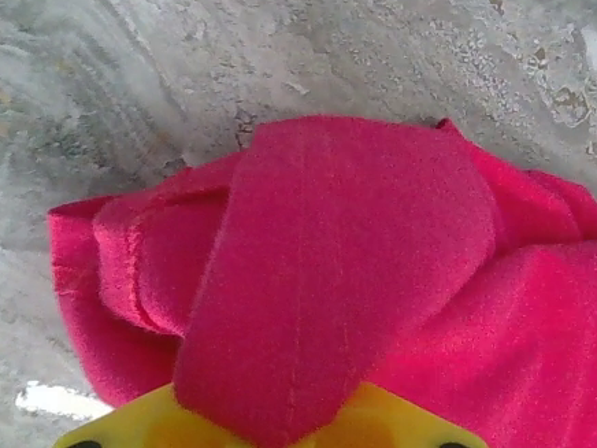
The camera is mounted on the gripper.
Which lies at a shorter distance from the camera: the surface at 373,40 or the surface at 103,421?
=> the surface at 103,421
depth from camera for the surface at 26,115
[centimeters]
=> 17 centimetres
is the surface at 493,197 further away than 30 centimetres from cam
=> no
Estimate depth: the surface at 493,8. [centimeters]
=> 22 centimetres
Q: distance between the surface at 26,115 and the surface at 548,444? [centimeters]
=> 22 centimetres
